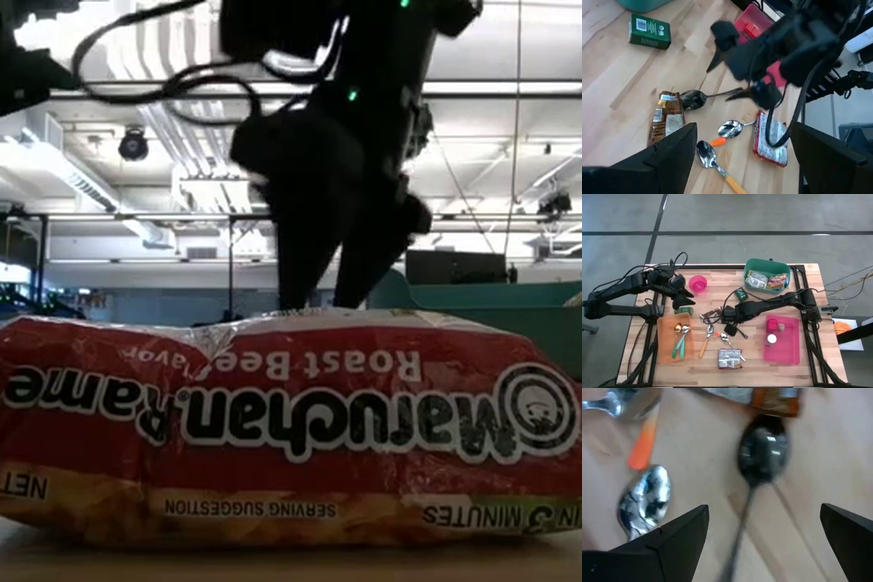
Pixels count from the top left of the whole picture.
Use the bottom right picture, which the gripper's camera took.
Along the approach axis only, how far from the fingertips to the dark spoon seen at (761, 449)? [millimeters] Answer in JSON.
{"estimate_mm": 56}
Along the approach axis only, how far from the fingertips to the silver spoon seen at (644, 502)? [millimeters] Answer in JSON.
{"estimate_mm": 41}
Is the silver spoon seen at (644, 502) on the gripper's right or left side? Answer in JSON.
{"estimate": "left"}
